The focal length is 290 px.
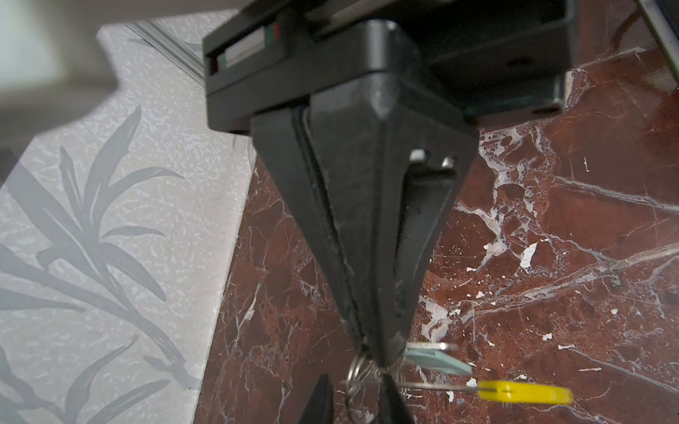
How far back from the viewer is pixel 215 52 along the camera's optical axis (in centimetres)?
10.0

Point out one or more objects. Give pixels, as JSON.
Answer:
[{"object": "yellow sleeve", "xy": [523, 392]}, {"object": "pale green key", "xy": [436, 361]}]

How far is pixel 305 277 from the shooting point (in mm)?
483

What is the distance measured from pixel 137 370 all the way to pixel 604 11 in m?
0.834

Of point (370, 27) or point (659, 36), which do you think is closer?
point (370, 27)

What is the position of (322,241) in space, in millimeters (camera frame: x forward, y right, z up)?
(85, -5, -8)

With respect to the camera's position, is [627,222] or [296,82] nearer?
[296,82]

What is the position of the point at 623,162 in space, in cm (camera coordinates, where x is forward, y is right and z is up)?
(27.1, 27.5, 4.5)

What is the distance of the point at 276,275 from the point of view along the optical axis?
1.743ft

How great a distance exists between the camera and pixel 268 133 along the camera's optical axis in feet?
0.276

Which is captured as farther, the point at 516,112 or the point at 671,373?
the point at 671,373

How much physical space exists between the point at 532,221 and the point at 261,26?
31.9 cm

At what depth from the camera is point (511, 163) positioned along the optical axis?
340mm

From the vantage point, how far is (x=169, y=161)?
63.9 centimetres

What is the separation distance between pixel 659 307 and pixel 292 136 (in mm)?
314

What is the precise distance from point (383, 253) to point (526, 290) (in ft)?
0.899

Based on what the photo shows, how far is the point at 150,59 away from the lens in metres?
0.653

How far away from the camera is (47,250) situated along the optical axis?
46.7 cm
